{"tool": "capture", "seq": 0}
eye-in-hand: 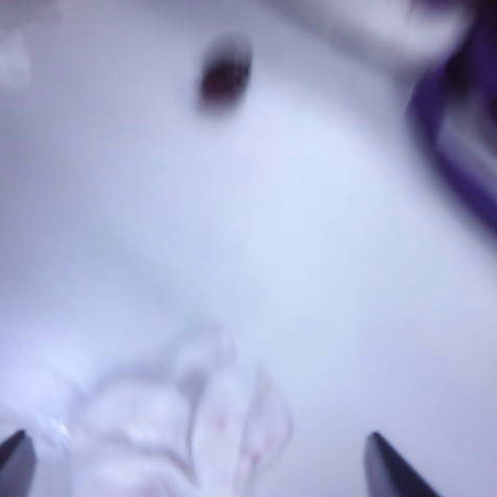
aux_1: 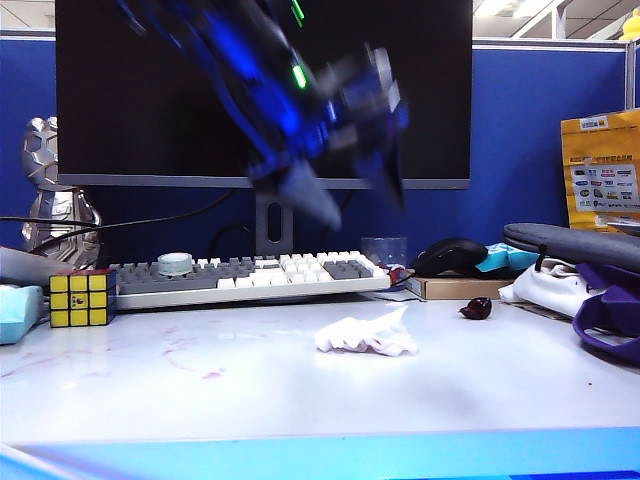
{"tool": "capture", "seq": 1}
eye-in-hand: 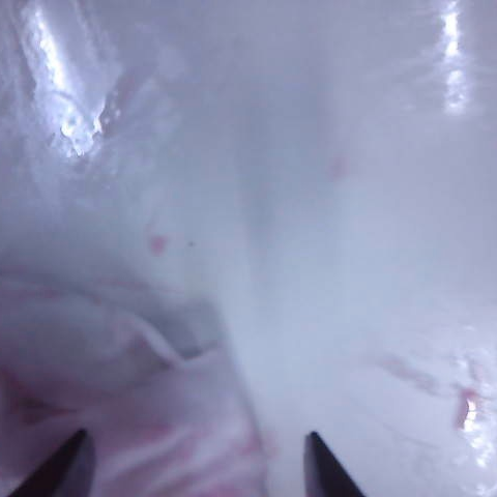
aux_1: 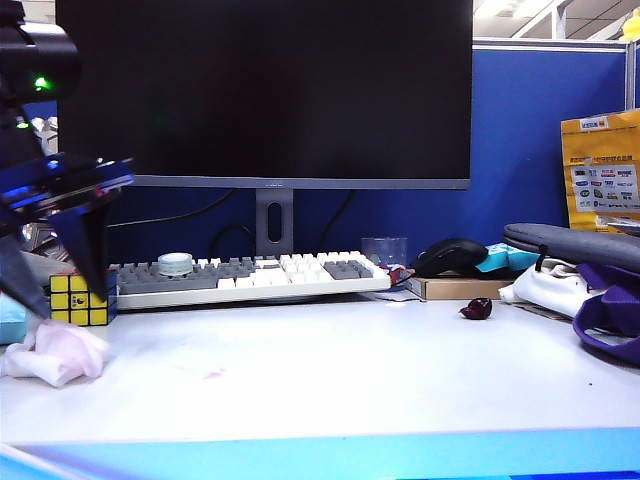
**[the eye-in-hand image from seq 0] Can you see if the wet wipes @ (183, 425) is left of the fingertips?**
yep

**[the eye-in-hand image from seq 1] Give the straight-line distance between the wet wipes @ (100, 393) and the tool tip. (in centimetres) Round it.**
6 centimetres

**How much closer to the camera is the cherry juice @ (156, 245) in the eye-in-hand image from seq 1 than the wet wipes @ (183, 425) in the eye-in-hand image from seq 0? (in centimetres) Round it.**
6 centimetres

